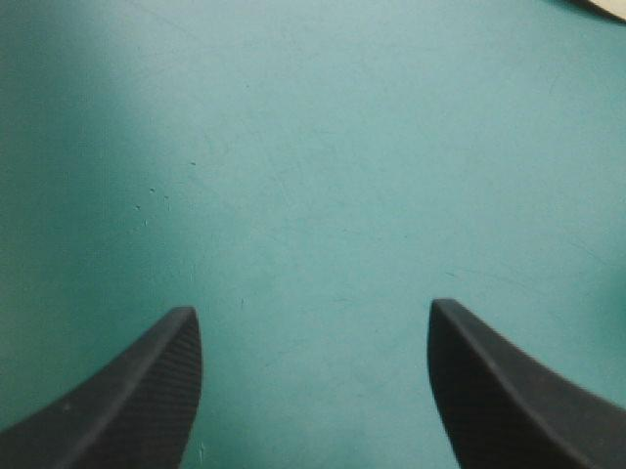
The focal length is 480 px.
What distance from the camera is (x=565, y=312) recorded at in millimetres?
224

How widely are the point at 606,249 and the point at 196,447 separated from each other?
0.692 feet

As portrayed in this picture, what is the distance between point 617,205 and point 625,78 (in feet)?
0.26

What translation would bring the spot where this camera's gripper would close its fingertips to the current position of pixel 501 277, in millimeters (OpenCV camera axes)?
(90, 1, 112)

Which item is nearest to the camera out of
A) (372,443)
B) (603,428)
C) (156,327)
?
(603,428)

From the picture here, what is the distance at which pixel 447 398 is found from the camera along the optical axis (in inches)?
4.18

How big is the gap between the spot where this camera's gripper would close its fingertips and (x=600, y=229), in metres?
0.19

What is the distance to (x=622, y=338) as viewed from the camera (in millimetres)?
218

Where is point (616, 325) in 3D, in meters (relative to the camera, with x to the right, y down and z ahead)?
(0.139, 0.052, 0.221)

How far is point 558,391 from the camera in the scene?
76 millimetres

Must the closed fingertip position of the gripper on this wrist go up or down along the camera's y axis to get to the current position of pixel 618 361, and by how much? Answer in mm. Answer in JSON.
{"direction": "down", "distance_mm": 35}

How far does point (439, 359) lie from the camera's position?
11.0 centimetres

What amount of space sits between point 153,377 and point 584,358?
0.20 m

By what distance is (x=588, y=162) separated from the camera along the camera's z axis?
260 mm

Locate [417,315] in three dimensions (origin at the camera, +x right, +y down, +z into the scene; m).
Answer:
(0.050, 0.049, 0.224)

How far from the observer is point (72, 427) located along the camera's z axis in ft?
0.23

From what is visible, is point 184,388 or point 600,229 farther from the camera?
point 600,229

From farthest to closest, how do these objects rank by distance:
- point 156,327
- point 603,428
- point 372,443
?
point 372,443 > point 156,327 > point 603,428

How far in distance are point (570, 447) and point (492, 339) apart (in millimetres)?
35

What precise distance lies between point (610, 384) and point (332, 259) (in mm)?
131

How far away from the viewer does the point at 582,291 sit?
22.9 centimetres

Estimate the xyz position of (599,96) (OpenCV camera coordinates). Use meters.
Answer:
(0.161, -0.064, 0.272)

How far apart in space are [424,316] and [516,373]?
145mm

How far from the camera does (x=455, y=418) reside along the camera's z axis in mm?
102

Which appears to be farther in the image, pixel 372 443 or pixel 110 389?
pixel 372 443

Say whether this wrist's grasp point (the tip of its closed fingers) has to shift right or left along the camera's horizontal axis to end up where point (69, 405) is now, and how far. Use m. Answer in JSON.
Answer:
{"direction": "left", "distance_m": 0.039}
